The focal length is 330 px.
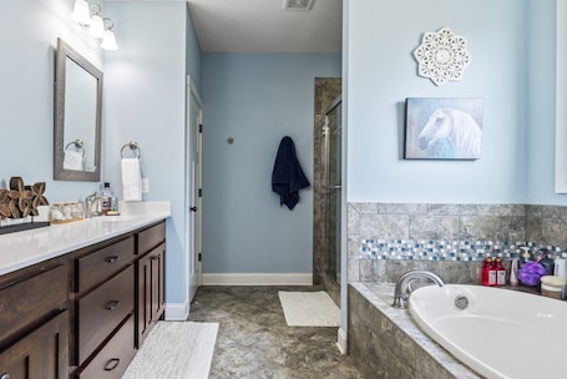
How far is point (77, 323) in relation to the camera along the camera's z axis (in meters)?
1.12

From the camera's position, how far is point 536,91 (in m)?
2.26

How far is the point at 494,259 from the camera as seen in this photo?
7.30 ft

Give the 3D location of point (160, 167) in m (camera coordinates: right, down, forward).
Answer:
(-1.01, -0.17, 2.56)

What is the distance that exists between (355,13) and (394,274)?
1681mm

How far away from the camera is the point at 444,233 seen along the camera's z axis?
2.24 meters

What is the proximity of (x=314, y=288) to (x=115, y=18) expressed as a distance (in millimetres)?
3156

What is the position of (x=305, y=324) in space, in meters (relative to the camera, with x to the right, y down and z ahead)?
(0.15, 1.06, 2.59)

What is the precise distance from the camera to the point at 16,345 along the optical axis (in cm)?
80

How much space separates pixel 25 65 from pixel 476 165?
8.82 feet

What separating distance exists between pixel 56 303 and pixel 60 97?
1382 mm

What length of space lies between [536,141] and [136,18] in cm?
295

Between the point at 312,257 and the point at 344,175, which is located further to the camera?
the point at 312,257

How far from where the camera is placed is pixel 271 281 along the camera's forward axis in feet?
12.1

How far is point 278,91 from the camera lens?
12.3 feet

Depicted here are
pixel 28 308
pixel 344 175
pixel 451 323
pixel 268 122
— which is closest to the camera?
pixel 28 308

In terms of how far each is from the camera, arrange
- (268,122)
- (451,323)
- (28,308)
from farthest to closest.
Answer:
(268,122) > (451,323) > (28,308)

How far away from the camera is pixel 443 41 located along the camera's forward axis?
2254 mm

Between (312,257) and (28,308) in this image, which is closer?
(28,308)

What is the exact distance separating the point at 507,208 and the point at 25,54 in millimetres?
2955

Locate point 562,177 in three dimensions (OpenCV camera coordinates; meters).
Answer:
(1.54, -0.06, 2.07)

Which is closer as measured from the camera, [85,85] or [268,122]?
[85,85]

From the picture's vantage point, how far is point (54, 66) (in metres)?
1.81
